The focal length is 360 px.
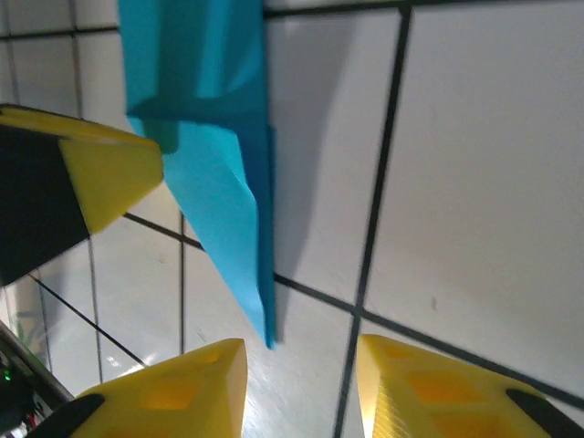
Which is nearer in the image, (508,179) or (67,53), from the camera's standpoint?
(508,179)

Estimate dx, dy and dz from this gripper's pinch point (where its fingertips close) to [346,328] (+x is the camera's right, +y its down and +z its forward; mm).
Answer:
(19, 6, 43)

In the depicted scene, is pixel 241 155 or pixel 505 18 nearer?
pixel 505 18

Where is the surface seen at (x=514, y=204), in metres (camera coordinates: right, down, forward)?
(0.060, -0.005, 0.096)

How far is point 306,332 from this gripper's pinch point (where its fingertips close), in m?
0.057

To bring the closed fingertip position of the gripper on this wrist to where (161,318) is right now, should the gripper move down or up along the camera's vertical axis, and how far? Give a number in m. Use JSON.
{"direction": "down", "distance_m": 0.022}

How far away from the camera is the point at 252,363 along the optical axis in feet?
0.563

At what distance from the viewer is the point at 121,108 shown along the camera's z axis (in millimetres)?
196

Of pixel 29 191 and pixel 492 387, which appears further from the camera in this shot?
pixel 29 191

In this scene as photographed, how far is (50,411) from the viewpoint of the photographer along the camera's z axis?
357mm

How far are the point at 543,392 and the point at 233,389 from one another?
0.088 meters

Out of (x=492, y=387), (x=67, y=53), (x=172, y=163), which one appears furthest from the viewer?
(x=67, y=53)

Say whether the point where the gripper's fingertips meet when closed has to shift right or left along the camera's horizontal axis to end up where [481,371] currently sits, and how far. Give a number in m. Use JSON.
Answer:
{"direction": "right", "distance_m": 0.035}

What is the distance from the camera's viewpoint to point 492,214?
0.328 feet

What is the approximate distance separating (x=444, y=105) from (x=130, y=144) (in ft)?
0.364

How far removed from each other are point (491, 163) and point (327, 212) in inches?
2.17

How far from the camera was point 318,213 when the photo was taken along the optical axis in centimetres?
13.4

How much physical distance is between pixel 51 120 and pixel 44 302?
25.0cm

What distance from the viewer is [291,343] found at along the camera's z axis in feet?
0.507

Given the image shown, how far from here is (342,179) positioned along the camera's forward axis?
125 millimetres

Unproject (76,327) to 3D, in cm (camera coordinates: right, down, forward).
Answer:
(-17.6, 8.5, 29.2)

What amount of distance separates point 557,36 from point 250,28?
0.318 feet

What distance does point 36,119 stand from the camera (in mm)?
143

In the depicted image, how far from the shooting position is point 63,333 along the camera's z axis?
31.2 cm

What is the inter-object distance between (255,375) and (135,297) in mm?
100

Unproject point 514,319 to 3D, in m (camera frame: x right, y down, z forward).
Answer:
(0.063, 0.028, 0.102)

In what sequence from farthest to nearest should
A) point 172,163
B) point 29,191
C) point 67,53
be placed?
point 67,53, point 172,163, point 29,191
